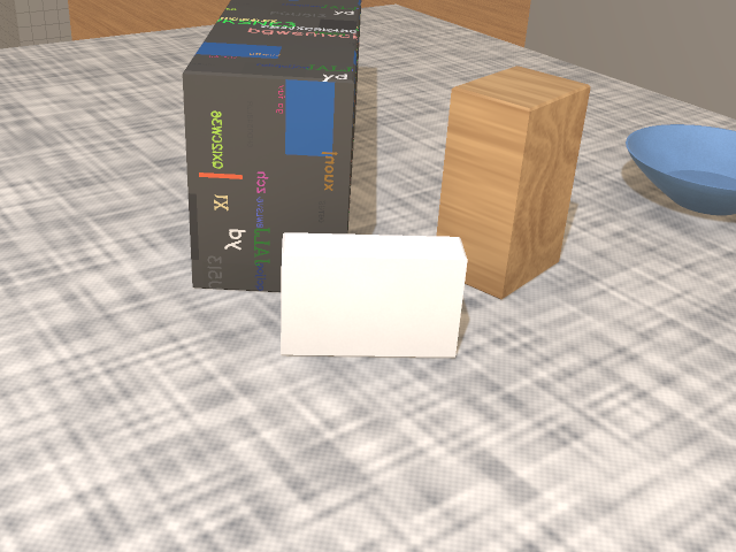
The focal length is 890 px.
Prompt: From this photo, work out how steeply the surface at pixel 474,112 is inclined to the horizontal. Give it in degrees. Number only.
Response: 90

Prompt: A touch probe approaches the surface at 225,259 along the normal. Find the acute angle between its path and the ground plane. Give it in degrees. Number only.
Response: 0

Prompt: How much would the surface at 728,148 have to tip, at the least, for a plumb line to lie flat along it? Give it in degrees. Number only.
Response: 45

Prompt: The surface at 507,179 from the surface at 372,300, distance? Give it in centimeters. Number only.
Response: 7

